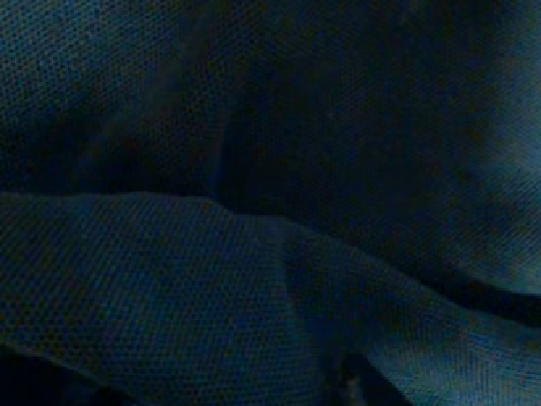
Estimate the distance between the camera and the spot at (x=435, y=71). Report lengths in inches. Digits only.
4.2

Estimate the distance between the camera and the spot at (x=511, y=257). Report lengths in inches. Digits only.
4.6

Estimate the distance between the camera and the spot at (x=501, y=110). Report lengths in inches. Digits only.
4.3

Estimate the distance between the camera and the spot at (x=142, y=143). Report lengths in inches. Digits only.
3.7

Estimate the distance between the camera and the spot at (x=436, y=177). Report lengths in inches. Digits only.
4.4

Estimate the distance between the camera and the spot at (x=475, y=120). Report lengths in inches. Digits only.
4.3

